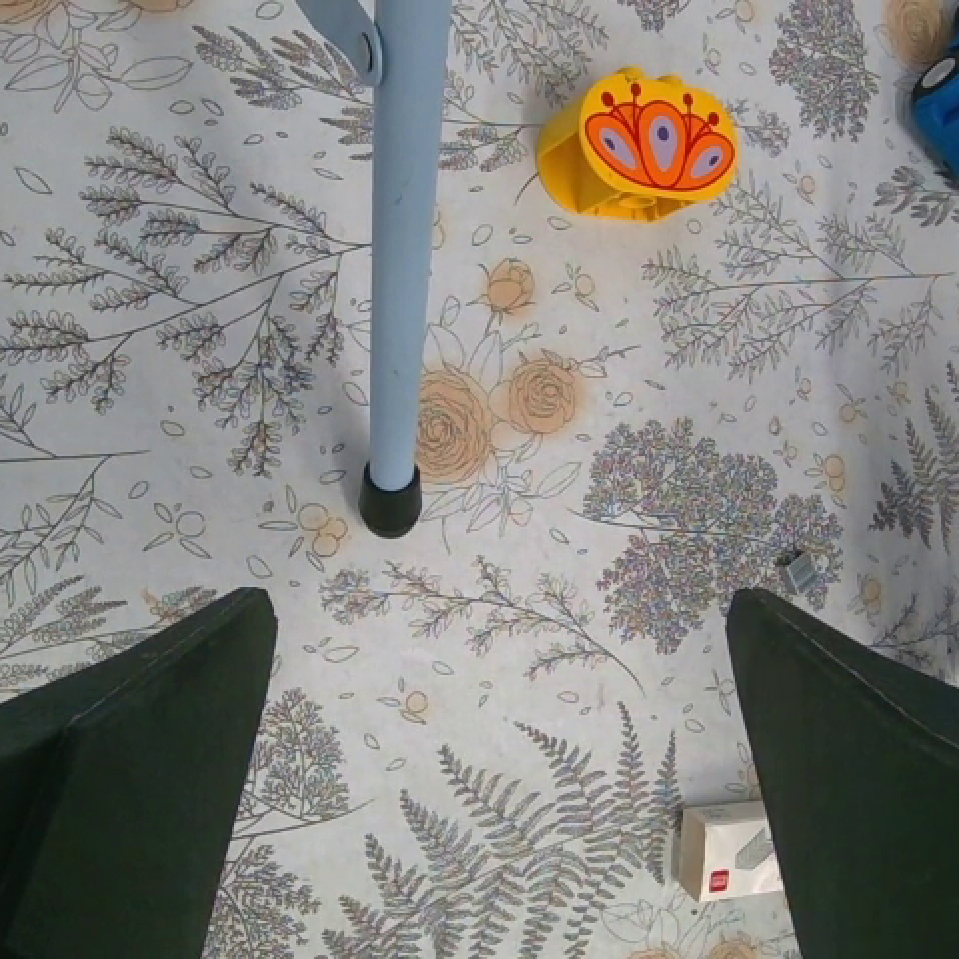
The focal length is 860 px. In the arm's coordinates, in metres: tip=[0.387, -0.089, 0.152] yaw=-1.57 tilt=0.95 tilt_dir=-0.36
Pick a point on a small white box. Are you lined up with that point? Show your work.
Small white box: pixel (728, 860)
Going straight down, the gripper lands at: (320, 543)
Error right in the image ≈ 0.154 m
Error up in the image ≈ -0.126 m
Image right, in the arm's axes = (cos(yaw), sin(yaw)) = (cos(-1.57), sin(-1.57)) = (0.001, -1.000)
Image up, in the arm's axes = (-sin(yaw), cos(yaw)) = (1.000, 0.001)
Move = error right × image right + error up × image up = 0.154 × (0.001, -1.000) + (-0.126) × (1.000, 0.001) = (-0.126, -0.154) m
Goal = tip + move = (0.387, -0.089) + (-0.126, -0.154) = (0.261, -0.243) m
Distance to move = √((-0.126)² + (-0.154)²) = 0.199 m
Lined up (within 0.02 m)? 0.199 ≥ 0.02, so no
